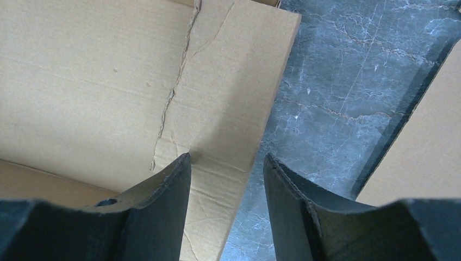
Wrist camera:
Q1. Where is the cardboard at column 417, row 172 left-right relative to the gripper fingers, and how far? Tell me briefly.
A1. 6.6 inches right, roughly.

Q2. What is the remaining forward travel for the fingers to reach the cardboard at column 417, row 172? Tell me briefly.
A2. 0.8 inches more.

